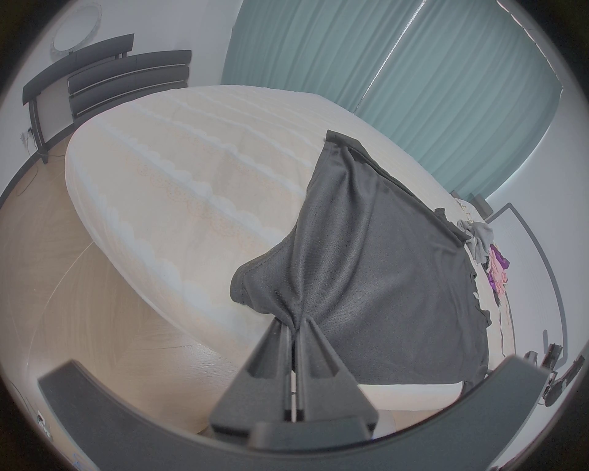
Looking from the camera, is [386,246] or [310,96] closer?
[386,246]

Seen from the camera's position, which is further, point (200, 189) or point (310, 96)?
point (310, 96)

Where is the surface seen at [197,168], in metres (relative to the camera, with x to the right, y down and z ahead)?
(-0.104, -0.072, 0.147)

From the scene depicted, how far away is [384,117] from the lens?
112.5cm

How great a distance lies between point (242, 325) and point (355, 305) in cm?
9.2

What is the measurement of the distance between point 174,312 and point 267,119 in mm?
352

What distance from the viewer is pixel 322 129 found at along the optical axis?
367 millimetres

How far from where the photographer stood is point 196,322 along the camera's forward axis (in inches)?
3.77

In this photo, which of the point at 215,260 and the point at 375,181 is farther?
the point at 375,181

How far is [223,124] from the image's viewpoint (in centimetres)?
21.4

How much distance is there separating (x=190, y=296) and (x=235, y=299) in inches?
1.31

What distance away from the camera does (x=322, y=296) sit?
0.11 meters

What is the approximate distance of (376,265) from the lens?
16.0cm

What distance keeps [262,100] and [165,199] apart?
1.439 ft

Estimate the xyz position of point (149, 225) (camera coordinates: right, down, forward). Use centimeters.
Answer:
(-11.9, -0.8, 10.2)

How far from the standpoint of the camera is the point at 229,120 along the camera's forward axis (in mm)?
226

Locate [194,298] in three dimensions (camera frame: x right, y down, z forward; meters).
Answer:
(-0.070, 0.044, 0.096)

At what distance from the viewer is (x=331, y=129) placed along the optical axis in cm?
39.7

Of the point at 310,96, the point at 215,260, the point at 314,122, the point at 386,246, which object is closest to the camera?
the point at 215,260

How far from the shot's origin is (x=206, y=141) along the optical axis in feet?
0.57

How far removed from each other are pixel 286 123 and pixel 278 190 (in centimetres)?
22.9

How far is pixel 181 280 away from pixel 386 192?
0.33 metres

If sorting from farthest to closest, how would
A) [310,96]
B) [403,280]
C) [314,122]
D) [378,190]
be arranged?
[310,96], [314,122], [378,190], [403,280]
